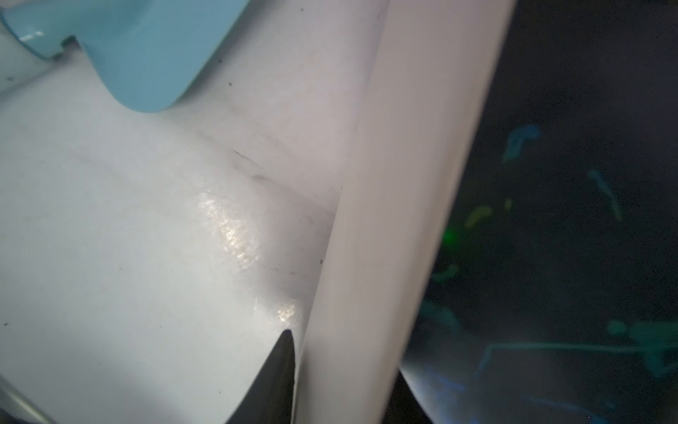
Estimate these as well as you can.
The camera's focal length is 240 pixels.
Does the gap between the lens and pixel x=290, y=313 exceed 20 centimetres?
no
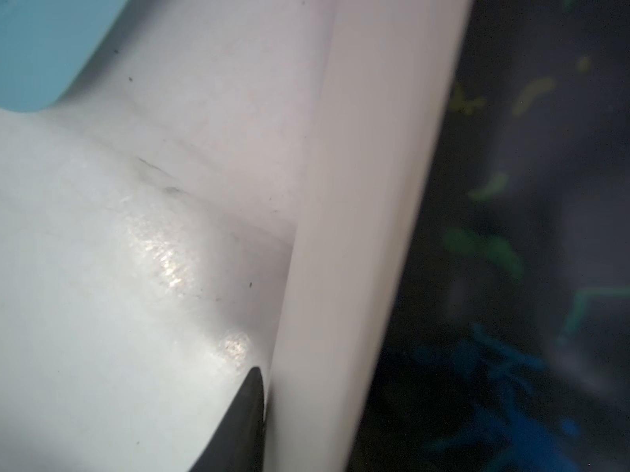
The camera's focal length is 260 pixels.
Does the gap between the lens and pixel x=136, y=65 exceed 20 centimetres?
no
